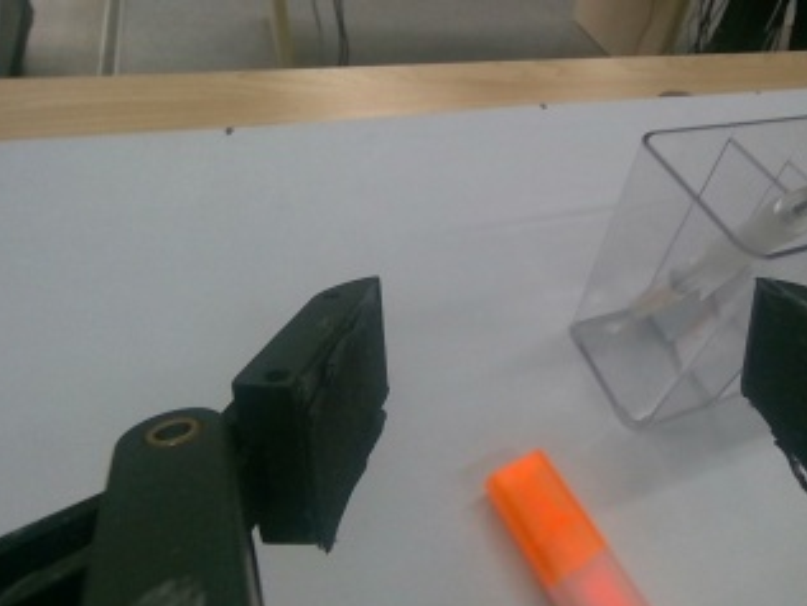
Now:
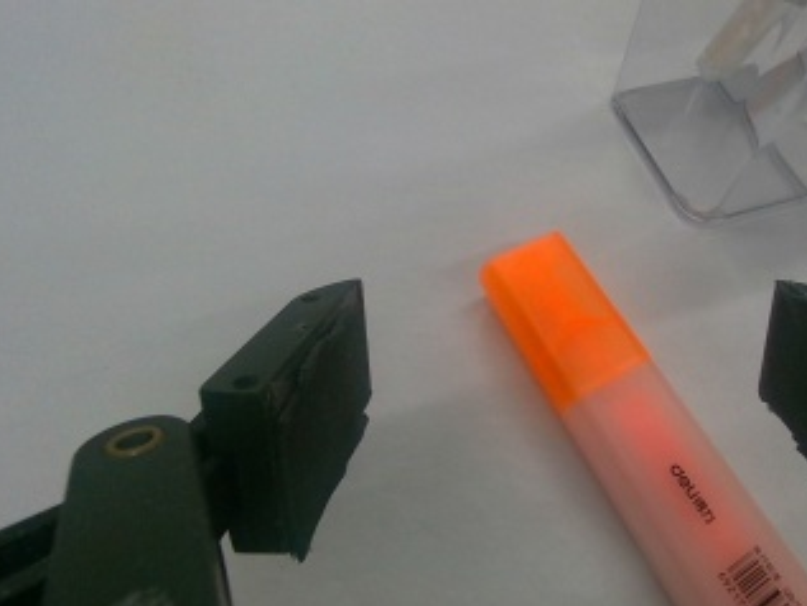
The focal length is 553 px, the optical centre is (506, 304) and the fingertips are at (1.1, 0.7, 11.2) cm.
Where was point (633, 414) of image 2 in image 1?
[598, 591]
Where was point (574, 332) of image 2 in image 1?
[553, 527]
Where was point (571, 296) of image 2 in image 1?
[550, 500]
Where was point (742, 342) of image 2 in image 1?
[669, 522]
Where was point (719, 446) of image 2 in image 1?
out of view
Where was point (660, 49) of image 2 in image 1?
[607, 286]
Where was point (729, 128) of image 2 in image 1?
[658, 351]
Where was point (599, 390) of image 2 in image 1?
[573, 572]
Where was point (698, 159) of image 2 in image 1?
[635, 377]
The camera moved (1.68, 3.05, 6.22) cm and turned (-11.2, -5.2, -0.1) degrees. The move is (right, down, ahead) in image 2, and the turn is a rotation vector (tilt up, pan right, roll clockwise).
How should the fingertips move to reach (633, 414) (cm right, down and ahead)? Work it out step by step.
In image 1: (598, 591)
Lens distortion: small
Without the rotation = (598, 591) rotated by (11.2, 5.2, 0.1) degrees = (641, 469)
Shift in y = 469 - 414 = 55 px
Pixels from centre = 469 - 304 = 165 px
Depth = (focal length · move down - pixels from centre · move ahead) / shift = (553 · 3.05 - 165 · 6.22) / 55 = (1686.65 - 1026.3) / 55 = 660.35 / 55 = 12.0 cm
Right of the camera = (x - centre x) · depth / focal length = (633 - 506) · 12.0 / 553 = 2.8 cm
Down from the camera = (y - centre y) · depth / focal length = (414 - 304) · 12.0 / 553 = 2.4 cm
From the fingertips = (right, down, depth) - fingertips = (2.8, 2.4, 12.0) - (1.1, 0.7, 11.2) = (1.7, 1.7, 0.8) cm
Would the fingertips close on that exact spot? no
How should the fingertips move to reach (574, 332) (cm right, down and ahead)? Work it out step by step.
In image 1: (553, 527)
Lens distortion: small
Without the rotation = (553, 527) rotated by (11.2, 5.2, 0.1) degrees = (600, 411)
Shift in y = 411 - 332 = 79 px
Pixels from centre = 411 - 304 = 107 px
Depth = (focal length · move down - pixels from centre · move ahead) / shift = (553 · 3.05 - 107 · 6.22) / 79 = (1686.65 - 665.54) / 79 = 1021.11 / 79 = 12.9 cm
Right of the camera = (x - centre x) · depth / focal length = (574 - 506) · 12.9 / 553 = 1.6 cm
Down from the camera = (y - centre y) · depth / focal length = (332 - 304) · 12.9 / 553 = 0.7 cm
From the fingertips = (right, down, depth) - fingertips = (1.6, 0.7, 12.9) - (1.1, 0.7, 11.2) = (0.5, 0.0, 1.7) cm
Would the fingertips close on that exact spot? no
